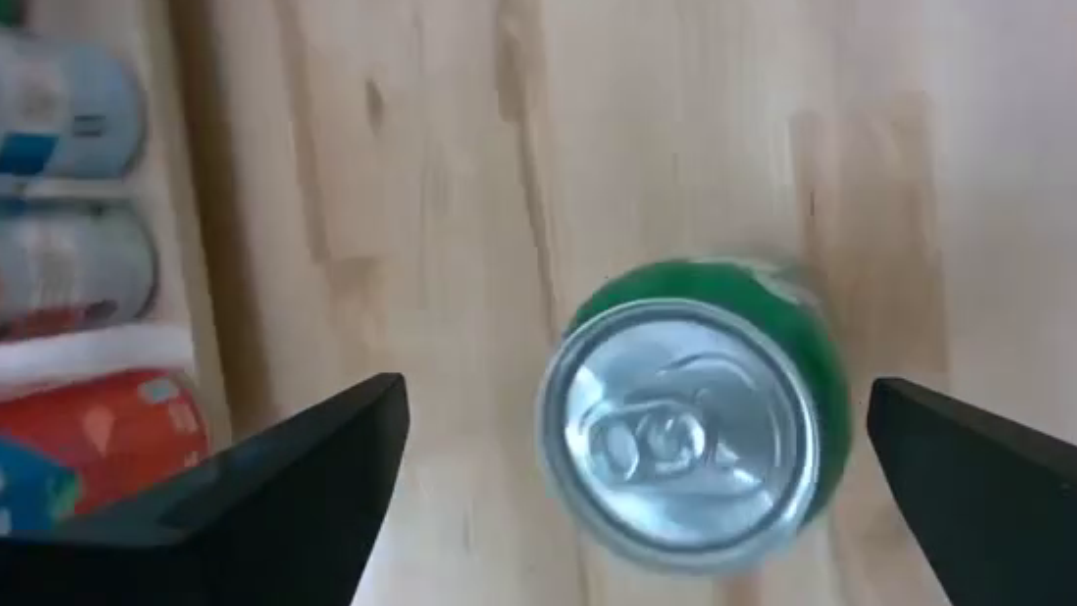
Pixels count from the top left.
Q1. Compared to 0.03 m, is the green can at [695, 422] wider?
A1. yes

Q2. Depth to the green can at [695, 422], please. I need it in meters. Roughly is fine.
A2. 0.12

